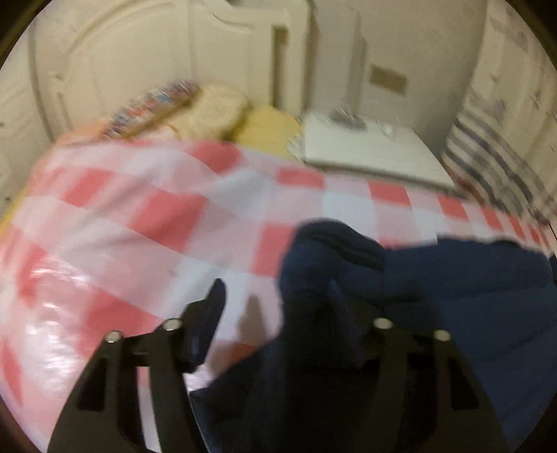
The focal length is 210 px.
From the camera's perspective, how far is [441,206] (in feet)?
0.775

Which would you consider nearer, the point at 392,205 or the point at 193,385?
the point at 193,385

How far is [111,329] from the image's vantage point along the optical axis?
0.103 m

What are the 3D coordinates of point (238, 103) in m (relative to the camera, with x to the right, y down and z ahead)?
(-0.140, -0.448, 0.670)

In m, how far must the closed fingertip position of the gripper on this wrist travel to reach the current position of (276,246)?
0.060

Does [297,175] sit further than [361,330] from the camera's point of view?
Yes

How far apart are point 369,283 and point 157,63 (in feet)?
3.479

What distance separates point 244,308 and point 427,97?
1.066m

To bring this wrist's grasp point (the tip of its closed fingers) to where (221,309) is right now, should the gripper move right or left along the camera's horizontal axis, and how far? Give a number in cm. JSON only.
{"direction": "left", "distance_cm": 2.8}

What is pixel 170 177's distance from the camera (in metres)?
0.187

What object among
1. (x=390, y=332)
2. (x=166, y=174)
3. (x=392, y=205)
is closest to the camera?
(x=390, y=332)

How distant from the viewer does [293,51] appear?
583 mm

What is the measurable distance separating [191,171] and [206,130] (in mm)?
407

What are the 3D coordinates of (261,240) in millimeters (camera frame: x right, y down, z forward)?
(-14, 10, 190)

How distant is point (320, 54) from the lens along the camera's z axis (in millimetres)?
616

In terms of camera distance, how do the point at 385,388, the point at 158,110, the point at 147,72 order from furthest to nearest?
the point at 147,72
the point at 158,110
the point at 385,388

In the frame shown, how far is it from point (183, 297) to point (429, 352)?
0.503 ft

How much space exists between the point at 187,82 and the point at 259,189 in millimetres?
649

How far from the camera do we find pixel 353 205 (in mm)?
224

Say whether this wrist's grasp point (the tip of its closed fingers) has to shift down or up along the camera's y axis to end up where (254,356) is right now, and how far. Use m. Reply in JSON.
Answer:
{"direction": "down", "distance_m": 0.048}

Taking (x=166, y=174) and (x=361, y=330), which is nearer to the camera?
(x=361, y=330)

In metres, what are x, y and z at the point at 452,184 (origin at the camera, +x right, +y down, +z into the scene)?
(0.589, -0.147, 0.534)

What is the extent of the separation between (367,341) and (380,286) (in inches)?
3.12

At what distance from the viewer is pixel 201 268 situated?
0.161 metres

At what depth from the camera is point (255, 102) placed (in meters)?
0.774

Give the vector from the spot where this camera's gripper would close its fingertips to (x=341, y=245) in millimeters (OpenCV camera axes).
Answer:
(43, -23, 9)

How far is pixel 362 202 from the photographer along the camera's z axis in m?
0.227
